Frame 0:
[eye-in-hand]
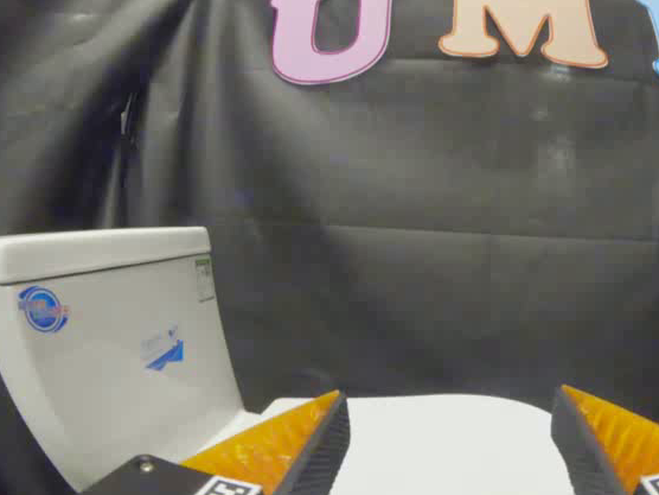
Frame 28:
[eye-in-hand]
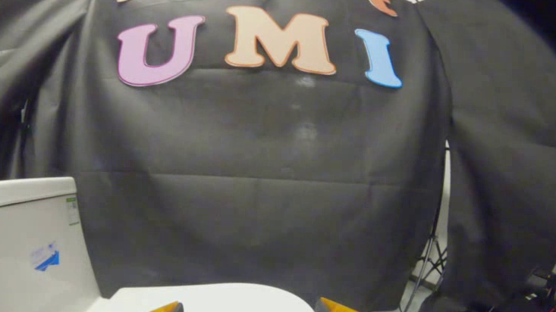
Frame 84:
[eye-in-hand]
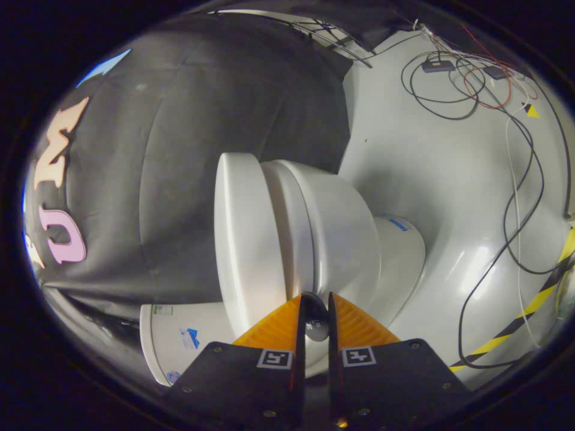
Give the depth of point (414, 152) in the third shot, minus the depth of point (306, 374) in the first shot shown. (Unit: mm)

-381 mm

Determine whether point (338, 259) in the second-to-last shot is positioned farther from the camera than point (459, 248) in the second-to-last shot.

nope

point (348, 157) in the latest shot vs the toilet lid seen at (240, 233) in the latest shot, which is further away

point (348, 157) in the latest shot

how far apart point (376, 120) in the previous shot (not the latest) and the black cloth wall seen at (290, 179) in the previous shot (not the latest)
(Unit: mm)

370 mm

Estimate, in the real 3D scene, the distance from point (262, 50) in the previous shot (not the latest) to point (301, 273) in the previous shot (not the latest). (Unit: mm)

810 mm

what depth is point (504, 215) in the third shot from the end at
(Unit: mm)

632 mm

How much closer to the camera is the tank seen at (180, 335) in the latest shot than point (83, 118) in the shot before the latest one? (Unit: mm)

291 mm

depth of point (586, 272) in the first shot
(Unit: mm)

581 mm

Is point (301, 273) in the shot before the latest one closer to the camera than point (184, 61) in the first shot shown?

yep

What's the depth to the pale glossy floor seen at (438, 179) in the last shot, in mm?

336 mm

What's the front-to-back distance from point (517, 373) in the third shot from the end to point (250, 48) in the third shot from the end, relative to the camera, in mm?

167 mm

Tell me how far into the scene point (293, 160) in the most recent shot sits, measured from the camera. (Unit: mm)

628 mm

